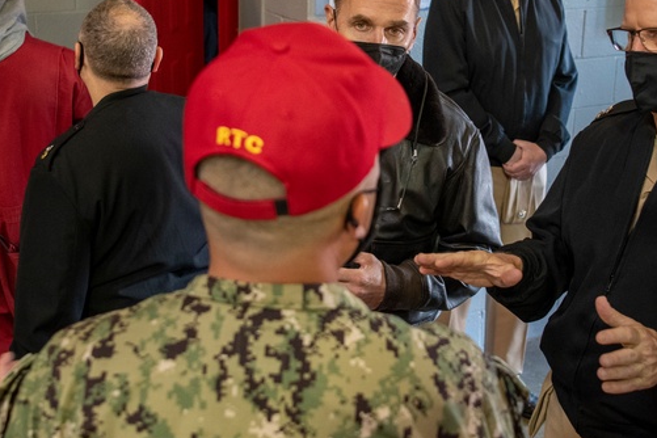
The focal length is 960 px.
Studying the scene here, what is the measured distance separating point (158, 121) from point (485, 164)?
2.90ft

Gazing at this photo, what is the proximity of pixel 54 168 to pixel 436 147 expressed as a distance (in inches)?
38.0

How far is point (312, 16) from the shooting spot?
3775 mm

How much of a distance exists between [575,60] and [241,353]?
12.2 feet

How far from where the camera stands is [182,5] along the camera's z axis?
4.28 metres

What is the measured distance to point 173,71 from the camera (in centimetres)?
439

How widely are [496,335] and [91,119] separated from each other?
2254 mm

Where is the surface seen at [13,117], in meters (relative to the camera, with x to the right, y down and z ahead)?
(-1.06, -0.34, 3.28)

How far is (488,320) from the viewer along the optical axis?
4.18 meters

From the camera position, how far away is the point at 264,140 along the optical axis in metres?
1.11

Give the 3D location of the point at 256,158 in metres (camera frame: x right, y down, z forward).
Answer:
(-0.08, -0.07, 1.11)

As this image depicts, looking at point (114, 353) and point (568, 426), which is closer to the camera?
point (114, 353)

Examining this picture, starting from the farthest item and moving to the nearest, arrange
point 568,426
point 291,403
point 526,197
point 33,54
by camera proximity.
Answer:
point 526,197 > point 33,54 > point 568,426 > point 291,403

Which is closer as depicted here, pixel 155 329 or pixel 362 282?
pixel 155 329

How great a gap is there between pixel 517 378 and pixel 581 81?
3459mm

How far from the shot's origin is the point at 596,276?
6.98 ft

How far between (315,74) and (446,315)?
264 centimetres

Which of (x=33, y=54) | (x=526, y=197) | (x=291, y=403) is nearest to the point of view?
(x=291, y=403)

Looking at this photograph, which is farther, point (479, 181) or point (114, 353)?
point (479, 181)

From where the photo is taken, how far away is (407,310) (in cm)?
254

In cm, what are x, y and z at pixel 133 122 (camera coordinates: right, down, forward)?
(-50, -25, 246)

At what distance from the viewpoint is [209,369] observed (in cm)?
113

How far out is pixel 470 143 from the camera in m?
2.54
